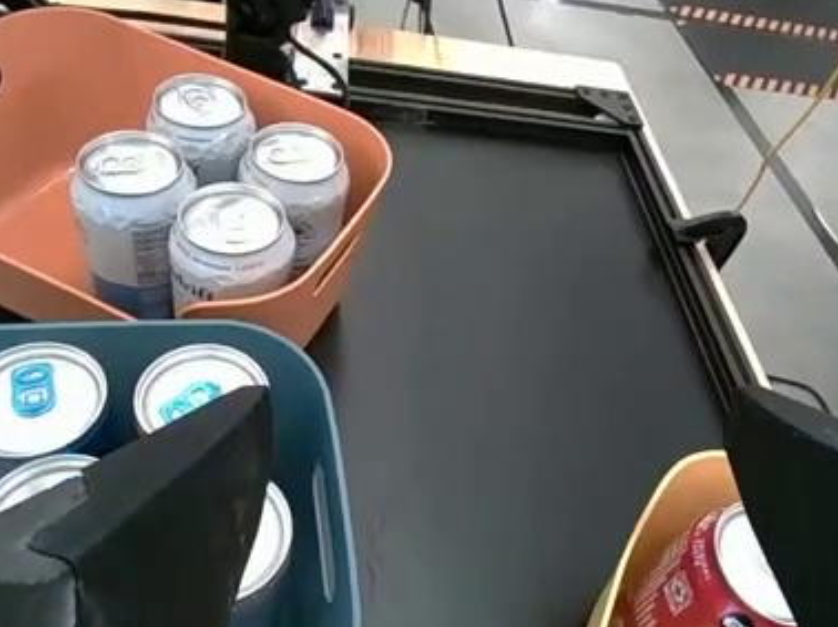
Prompt: Forward gap along the approach axis between gripper tips and the red can near 703,623? No need to be exact.
Response: 0.14 m.

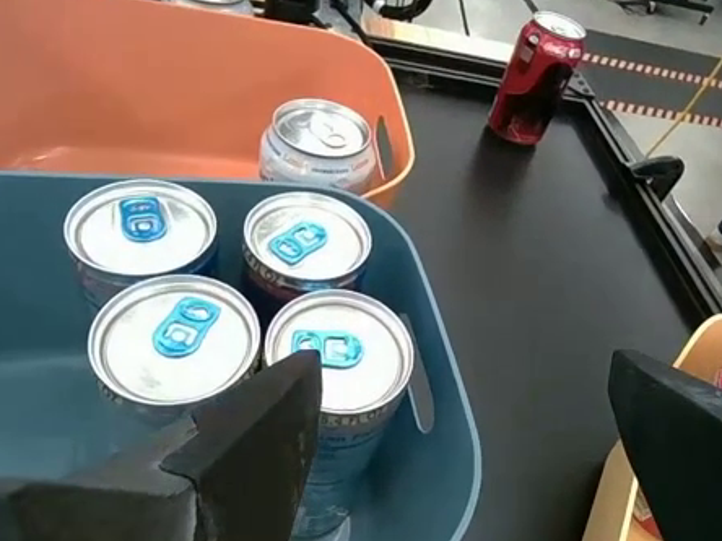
Prompt: Forward gap along the approach axis between gripper tips and the blue soda can near 174,330? No need to be exact.
Response: 0.06 m.

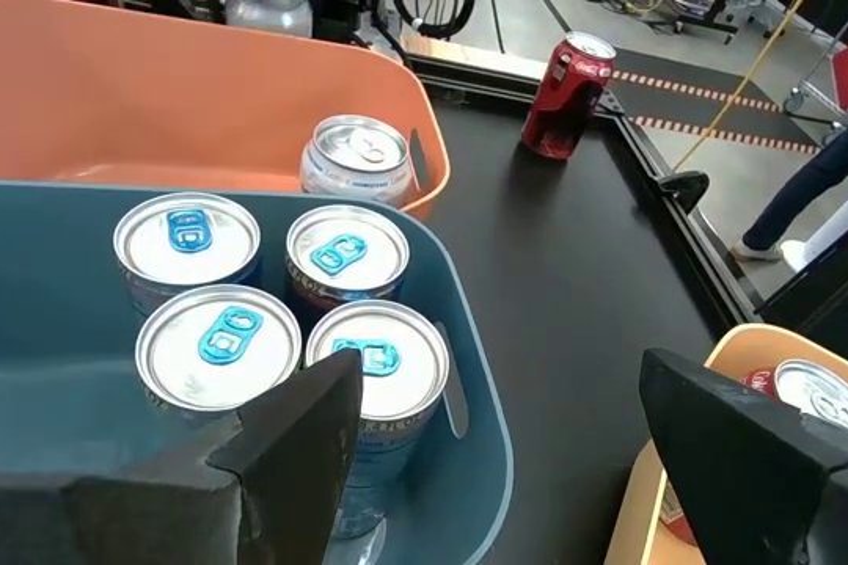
Prompt: Forward gap along the approach axis between gripper tips and the blue soda can near 374,327? No need to be exact.
Response: 0.08 m.

